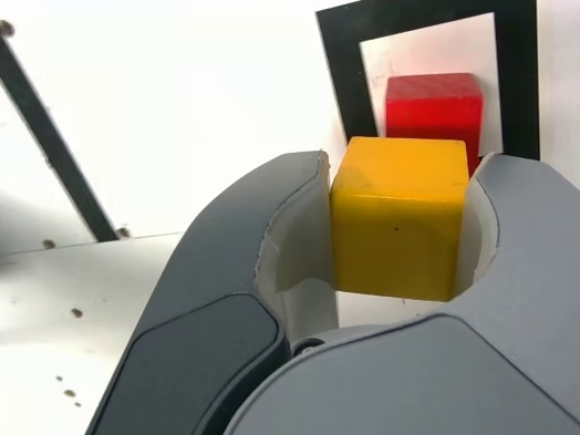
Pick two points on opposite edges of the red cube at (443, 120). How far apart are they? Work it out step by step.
Real size ≈ 3.9 cm
Edges: (386, 114), (480, 124)
Size in the image = sqrt((480 - 386)^2 + (124 - 114)^2) = 95 px
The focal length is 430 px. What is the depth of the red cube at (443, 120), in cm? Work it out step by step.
Depth = focal length * real size / size in the image = 430 * 3.9 / 95 = 17.7 cm
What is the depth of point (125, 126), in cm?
25.1
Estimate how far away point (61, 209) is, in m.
0.290
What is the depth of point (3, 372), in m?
0.401
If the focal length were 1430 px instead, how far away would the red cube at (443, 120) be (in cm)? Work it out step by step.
Depth = focal length * real size / size in the image = 1430 * 3.9 / 95 = 58.7 cm
